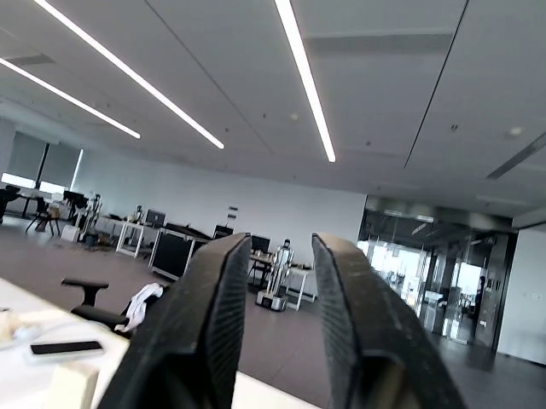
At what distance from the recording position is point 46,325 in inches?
28.15

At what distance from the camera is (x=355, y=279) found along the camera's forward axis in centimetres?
6.4

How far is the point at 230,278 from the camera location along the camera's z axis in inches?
2.78

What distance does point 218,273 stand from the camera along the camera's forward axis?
0.221 feet

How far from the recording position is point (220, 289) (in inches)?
2.51

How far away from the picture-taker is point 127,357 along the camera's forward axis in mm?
53

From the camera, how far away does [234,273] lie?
0.240 ft

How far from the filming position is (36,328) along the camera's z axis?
2.192ft

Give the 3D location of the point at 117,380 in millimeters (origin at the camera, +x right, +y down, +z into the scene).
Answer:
(-31, 31, 50)

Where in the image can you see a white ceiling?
[409, 68]
